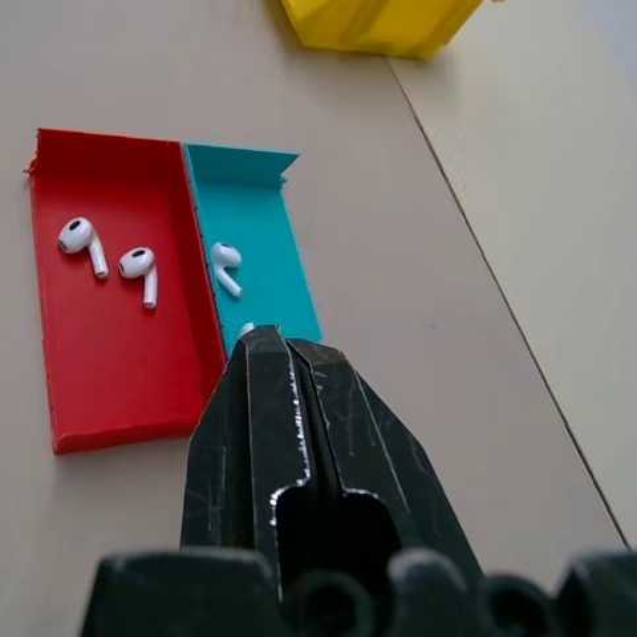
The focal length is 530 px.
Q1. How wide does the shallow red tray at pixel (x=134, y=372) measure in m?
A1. Roughly 0.079 m.

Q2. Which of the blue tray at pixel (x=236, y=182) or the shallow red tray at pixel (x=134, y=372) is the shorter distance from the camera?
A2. The shallow red tray.

